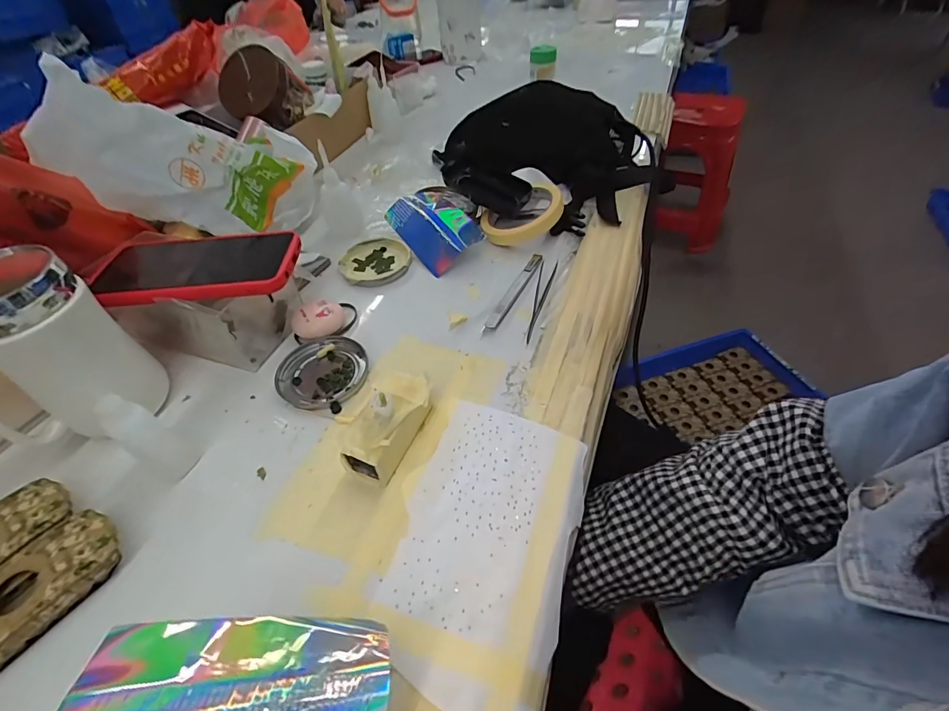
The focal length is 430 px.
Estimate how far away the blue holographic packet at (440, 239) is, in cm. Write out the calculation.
Edge pixels: (394, 202), (453, 265)
Actual size across the line of sight: about 10.2 cm
Size in the image = sqrt((453 - 394)^2 + (265 - 202)^2) = 86 px
Depth = focal length * actual size / size in the image = 430 * 10.2 / 86 = 51.0 cm
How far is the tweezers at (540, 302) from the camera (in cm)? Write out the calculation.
Edge pixels: (557, 261), (525, 343)
Actual size across the line of sight: about 8.8 cm
Size in the image = sqrt((557 - 525)^2 + (343 - 261)^2) = 88 px
Depth = focal length * actual size / size in the image = 430 * 8.8 / 88 = 43.0 cm
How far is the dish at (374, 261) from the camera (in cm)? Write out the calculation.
Edge pixels: (339, 267), (411, 255)
Actual size across the line of sight: about 8.4 cm
Size in the image = sqrt((411 - 339)^2 + (267 - 255)^2) = 73 px
Depth = focal length * actual size / size in the image = 430 * 8.4 / 73 = 49.5 cm
